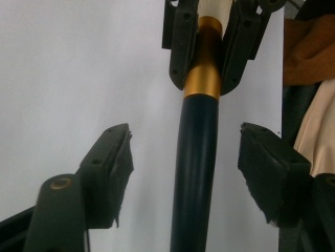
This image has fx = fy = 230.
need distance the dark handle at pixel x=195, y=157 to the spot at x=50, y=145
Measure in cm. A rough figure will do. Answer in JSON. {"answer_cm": 11}
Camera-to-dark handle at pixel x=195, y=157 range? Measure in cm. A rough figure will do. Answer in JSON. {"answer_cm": 9}
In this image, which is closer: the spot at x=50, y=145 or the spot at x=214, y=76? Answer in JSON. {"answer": "spot at x=214, y=76"}
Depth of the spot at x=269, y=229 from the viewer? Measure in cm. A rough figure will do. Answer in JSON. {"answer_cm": 16}
